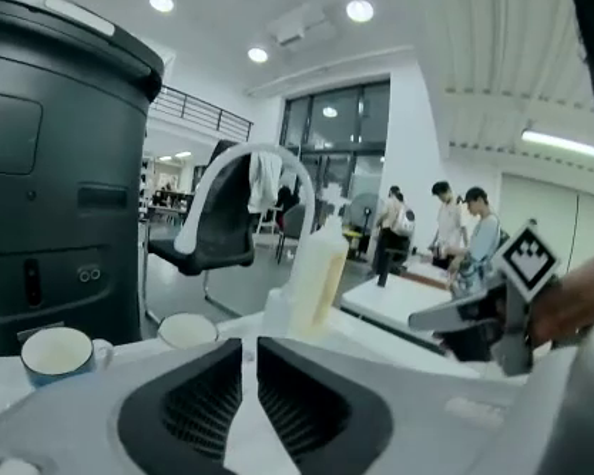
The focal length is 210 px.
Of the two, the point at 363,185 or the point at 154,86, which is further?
the point at 363,185

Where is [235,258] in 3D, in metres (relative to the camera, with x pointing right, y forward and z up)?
(-0.312, 1.067, -0.108)

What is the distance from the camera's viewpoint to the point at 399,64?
13.138 feet

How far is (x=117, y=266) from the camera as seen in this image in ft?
1.239

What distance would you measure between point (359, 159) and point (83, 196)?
5794 millimetres

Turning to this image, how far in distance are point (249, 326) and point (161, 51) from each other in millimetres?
6663

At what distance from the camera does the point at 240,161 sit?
867 millimetres

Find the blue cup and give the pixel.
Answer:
[59,356]

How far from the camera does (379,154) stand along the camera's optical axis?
5031mm

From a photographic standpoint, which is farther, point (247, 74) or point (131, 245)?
point (247, 74)

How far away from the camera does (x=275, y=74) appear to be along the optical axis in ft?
18.473

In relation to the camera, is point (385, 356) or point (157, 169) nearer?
point (385, 356)

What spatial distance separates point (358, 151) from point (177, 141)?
4.765 metres

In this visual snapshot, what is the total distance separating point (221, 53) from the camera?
4.528 m

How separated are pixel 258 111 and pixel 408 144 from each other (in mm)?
4848

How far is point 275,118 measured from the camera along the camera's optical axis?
6339 mm

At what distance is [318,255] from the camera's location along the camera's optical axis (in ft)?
1.500

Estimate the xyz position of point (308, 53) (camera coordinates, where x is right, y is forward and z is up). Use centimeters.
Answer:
(51.8, 474.0, 490.1)

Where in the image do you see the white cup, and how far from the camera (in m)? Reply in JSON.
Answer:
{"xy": [184, 330], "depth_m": 0.235}
